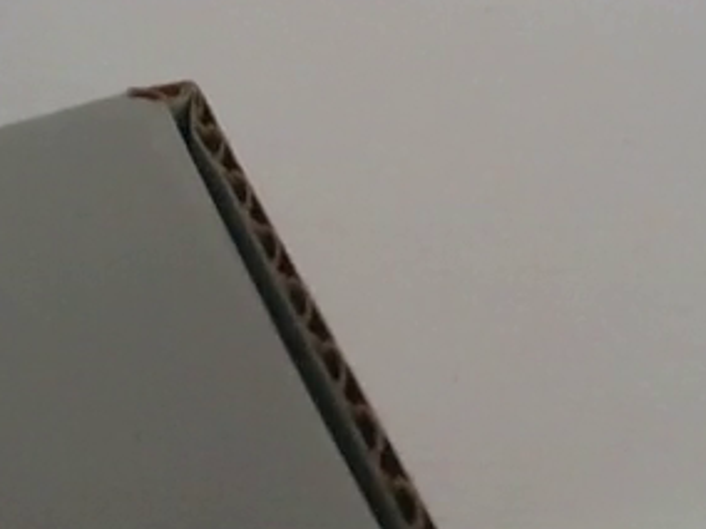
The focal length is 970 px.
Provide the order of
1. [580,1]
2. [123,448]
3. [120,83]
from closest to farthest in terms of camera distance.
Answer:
[123,448] → [120,83] → [580,1]

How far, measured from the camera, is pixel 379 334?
0.512ft

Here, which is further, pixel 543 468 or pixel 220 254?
pixel 543 468

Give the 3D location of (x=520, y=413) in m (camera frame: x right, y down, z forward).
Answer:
(0.027, 0.024, 0.158)

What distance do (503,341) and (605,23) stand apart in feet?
0.211

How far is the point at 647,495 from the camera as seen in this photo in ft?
0.525

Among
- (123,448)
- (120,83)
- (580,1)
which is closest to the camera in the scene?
(123,448)

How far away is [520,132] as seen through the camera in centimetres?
17.1

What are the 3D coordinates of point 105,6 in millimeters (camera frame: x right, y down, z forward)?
(-40, -42, 159)

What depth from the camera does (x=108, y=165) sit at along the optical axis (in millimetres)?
71

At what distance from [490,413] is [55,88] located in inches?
3.42

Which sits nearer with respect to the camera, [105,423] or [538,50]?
[105,423]

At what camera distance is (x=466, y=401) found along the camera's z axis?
0.157m

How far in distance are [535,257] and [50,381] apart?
0.385ft

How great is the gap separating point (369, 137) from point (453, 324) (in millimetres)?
34

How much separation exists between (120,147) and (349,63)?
99 millimetres

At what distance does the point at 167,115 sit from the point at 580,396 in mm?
106

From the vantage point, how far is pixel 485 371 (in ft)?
0.521

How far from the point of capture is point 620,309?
167mm

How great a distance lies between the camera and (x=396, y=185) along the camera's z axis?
0.535 ft

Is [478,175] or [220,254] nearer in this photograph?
[220,254]

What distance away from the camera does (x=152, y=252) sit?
0.219 ft

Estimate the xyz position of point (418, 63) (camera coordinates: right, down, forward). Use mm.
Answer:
(11, -35, 169)
